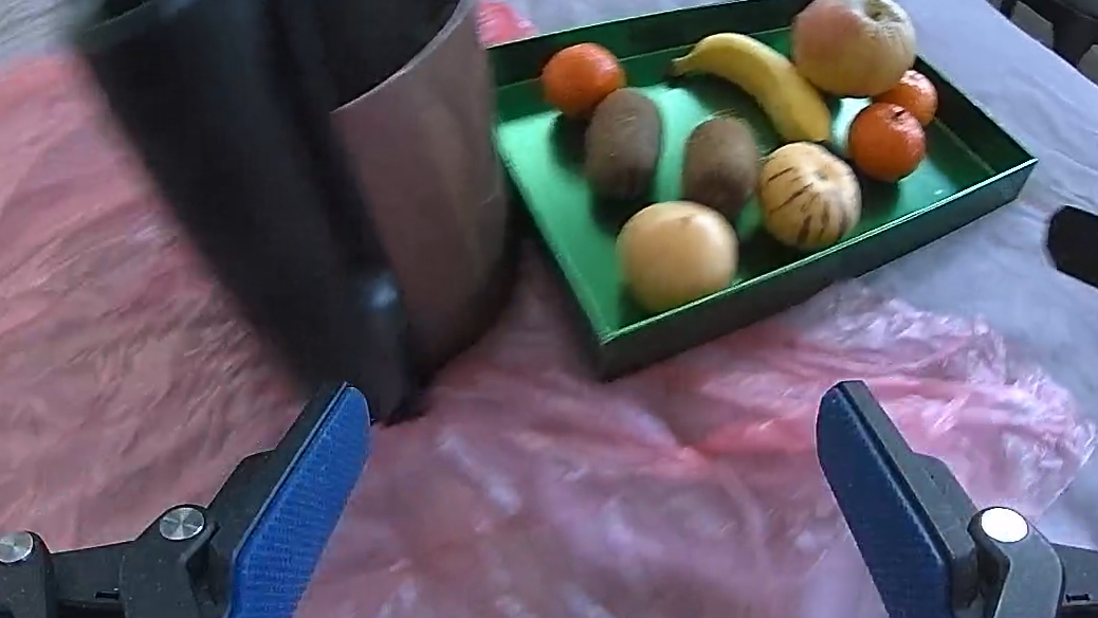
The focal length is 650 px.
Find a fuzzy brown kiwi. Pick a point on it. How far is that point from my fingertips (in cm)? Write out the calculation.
Where the fingertips would meet: pixel (585, 386), depth ≈ 13.1 cm
Fuzzy brown kiwi: pixel (621, 146), depth ≈ 32.6 cm
Ahead = object depth − fingertip depth = 32.6 − 13.1 = 19.5 cm
Right of the fingertips ≈ 1.8 cm
Down from the fingertips ≈ -7.0 cm
Total distance = √(ahead² + right² + down²) = √(19.5² + 1.8² + (-7.0)²) = 20.8 cm
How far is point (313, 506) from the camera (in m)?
0.088
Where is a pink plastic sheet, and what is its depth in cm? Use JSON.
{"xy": [580, 600], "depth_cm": 18.9}
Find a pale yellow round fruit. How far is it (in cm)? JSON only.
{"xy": [808, 194], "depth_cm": 29.2}
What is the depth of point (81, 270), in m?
0.279
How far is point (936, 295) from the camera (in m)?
0.287
